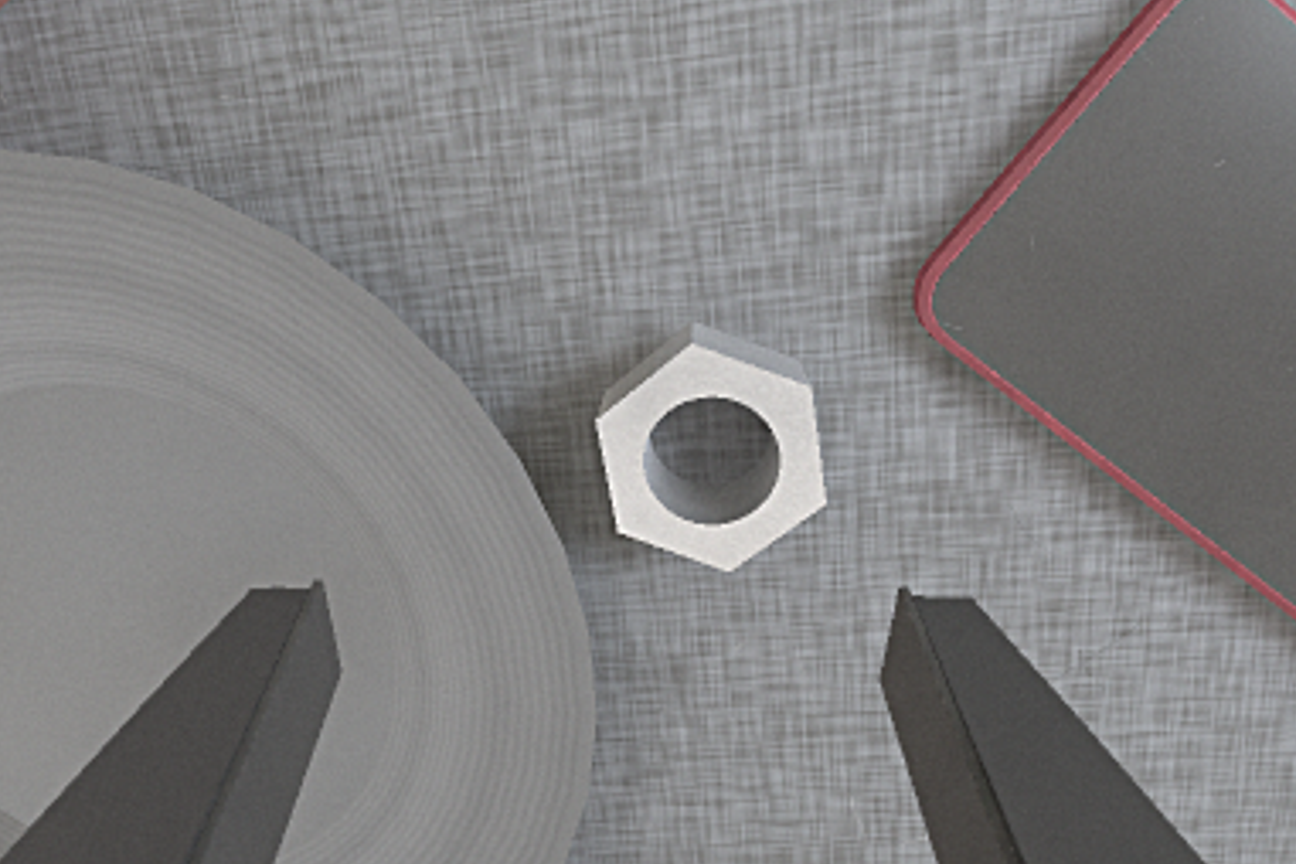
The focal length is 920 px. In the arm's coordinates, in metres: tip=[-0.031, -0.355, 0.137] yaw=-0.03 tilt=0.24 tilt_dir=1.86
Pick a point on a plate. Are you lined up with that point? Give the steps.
Plate: pixel (49, 525)
Spot straight below the gripper: (643, 435)
Error right in the picture ≈ -0.132 m
Error up in the picture ≈ -0.031 m
Picture right, in the arm's axes = (cos(yaw), sin(yaw)) = (cos(-0.03), sin(-0.03)) = (1.000, -0.030)
Picture up, in the arm's axes = (-sin(yaw), cos(yaw)) = (0.030, 1.000)
Move = error right × picture right + error up × picture up = -0.132 × (1.000, -0.030) + (-0.031) × (0.030, 1.000) = (-0.133, -0.027) m
New position = tip + move = (-0.031, -0.355) + (-0.133, -0.027) = (-0.164, -0.382) m
Length of the move = √((-0.133)² + (-0.027)²) = 0.136 m
Lined up (within 0.02 m)? 0.136 ≥ 0.02, so no
